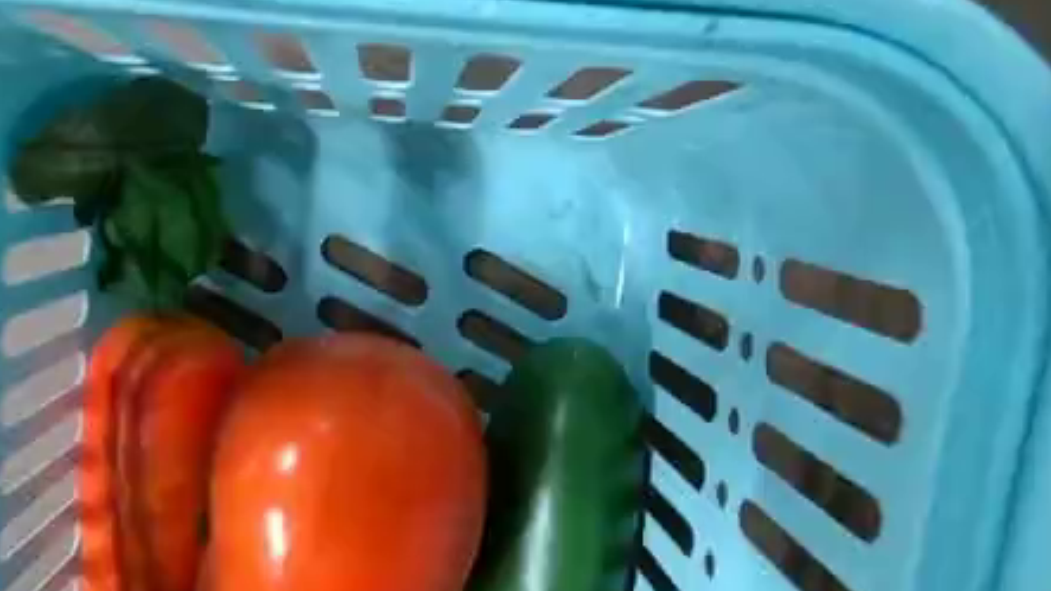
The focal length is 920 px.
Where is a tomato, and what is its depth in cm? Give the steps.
Location: (352, 456)
Opposite edges: (212, 500), (481, 527)
Apparent size = sqrt((481 - 212)^2 + (527 - 500)^2) = 270 px
Physical size: about 6.5 cm
Distance = focal length * physical size / apparent size = 920 * 6.5 / 270 = 22.1 cm
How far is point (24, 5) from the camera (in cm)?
12.7
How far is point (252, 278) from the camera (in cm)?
26.7
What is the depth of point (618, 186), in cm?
25.3
